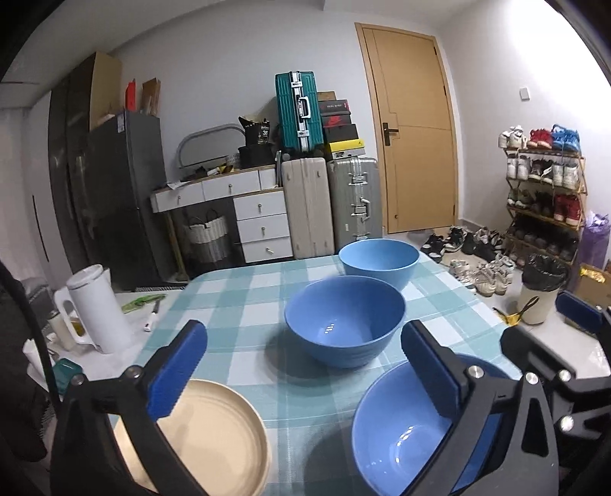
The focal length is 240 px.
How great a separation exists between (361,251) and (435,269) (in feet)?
0.68

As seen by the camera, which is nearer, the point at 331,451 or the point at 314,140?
the point at 331,451

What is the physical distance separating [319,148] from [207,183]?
788mm

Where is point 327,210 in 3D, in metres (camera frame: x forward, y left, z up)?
(1.547, -0.165, 0.290)

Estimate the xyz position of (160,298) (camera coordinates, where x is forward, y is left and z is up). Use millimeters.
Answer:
(717, 506, -163)

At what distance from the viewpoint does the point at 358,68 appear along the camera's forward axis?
1.58 meters

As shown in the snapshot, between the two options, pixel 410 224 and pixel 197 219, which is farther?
pixel 410 224

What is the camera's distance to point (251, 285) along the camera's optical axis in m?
0.58

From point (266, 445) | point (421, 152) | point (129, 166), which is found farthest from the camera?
point (421, 152)

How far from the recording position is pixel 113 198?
4.401 feet

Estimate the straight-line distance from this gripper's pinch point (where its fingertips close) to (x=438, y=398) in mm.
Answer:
86

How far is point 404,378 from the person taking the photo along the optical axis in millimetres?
196

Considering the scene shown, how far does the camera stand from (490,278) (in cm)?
99.0

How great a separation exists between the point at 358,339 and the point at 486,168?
2.26 m

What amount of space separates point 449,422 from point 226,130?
209.2 cm

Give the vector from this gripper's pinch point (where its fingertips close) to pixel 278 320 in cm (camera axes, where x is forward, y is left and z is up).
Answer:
(30.3, 4.5, -9.3)

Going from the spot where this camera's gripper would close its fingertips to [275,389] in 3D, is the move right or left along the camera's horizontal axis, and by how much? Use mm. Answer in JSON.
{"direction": "left", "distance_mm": 36}

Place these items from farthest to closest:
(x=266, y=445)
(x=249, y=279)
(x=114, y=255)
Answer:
1. (x=114, y=255)
2. (x=249, y=279)
3. (x=266, y=445)

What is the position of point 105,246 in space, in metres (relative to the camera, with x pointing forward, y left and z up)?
(1.479, 1.678, 0.057)

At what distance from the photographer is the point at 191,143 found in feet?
5.54

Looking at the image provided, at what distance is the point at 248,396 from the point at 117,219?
184.0 centimetres

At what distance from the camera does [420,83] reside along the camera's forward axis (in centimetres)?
163.3

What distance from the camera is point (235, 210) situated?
4.985ft

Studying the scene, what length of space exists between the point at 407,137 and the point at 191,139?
6.358 feet

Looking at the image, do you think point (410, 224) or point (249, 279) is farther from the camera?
point (410, 224)

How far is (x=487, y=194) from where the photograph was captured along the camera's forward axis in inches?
65.30

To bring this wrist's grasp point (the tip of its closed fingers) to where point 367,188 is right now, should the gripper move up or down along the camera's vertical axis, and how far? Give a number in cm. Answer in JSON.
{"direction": "up", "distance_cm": 46.8}
